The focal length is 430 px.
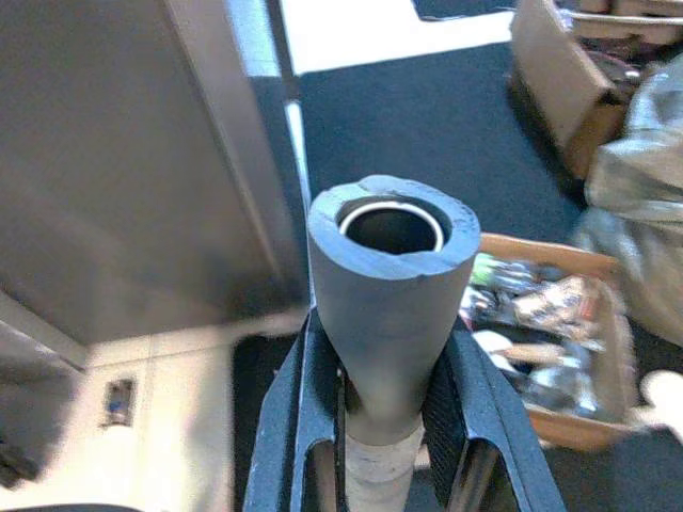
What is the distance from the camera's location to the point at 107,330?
998 millimetres

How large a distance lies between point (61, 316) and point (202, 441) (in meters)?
0.405

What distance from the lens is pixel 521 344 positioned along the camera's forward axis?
0.834 metres

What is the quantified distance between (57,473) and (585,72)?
1.422 meters

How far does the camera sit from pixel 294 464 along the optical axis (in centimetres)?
6.4

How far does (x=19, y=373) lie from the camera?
970mm

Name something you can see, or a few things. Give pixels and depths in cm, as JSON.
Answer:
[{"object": "grip", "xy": [392, 267], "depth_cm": 6.1}]

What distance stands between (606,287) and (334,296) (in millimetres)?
884

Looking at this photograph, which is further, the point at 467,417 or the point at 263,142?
the point at 263,142

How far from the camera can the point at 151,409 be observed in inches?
36.39

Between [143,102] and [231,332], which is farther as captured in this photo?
[231,332]

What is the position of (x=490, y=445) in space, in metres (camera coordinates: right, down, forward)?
(0.023, 0.031, 0.066)

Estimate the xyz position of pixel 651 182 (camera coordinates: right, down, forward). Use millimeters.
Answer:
(507, -106, 695)

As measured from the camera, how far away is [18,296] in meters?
0.836

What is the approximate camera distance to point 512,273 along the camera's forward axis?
2.796 feet

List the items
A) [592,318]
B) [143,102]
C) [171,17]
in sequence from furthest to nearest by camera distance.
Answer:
[592,318], [143,102], [171,17]

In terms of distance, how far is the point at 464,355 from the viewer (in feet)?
0.256

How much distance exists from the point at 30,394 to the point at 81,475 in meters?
0.244
